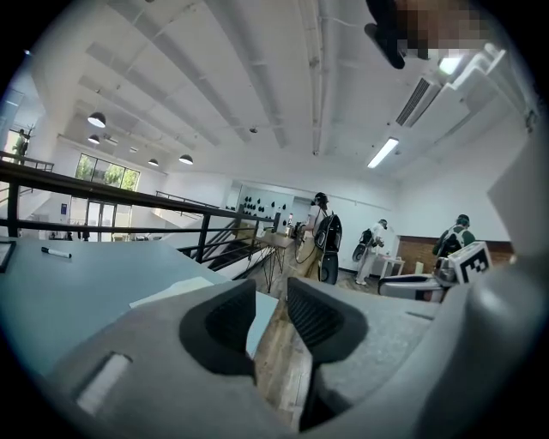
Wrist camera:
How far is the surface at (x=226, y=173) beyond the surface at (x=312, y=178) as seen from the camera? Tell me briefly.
0.85m.
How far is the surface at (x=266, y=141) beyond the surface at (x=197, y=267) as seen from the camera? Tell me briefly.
3.69m.
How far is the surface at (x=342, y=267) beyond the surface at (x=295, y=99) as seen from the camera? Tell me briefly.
1.30m.
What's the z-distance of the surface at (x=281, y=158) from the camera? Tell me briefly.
Close to 4.26m.
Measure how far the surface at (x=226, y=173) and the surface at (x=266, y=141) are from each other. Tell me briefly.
Just about 1.93m.
